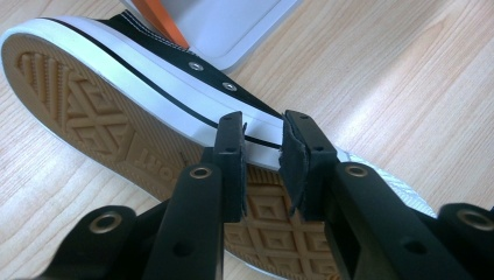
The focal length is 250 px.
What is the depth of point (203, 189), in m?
0.068
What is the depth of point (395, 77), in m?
0.199
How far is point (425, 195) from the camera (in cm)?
19.0
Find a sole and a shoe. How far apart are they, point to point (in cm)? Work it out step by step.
Sole: at (83, 109), depth ~ 12.6 cm
Shoe: at (126, 95), depth ~ 10.6 cm
Gap in the image plane ~ 3.1 cm
Depth gap = 12.6 - 10.6 = 2.0 cm
Straight-line distance = sqrt(gap in the image plane**2 + depth gap**2) = sqrt(3.1**2 + 2.0**2) = 3.7 cm
